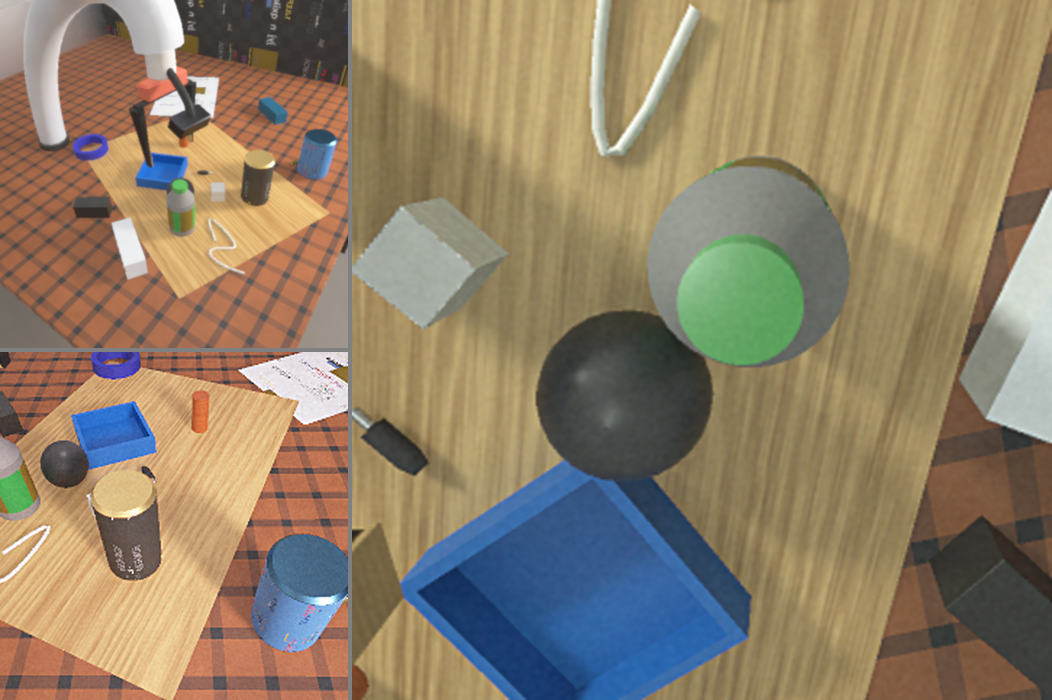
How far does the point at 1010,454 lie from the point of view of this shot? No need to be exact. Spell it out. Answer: Three hundred one millimetres.
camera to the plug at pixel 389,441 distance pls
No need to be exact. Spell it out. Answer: Three hundred twenty-one millimetres.
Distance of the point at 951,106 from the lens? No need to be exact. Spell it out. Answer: Two hundred fifty-eight millimetres.
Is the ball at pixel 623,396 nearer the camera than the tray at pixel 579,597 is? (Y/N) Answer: Y.
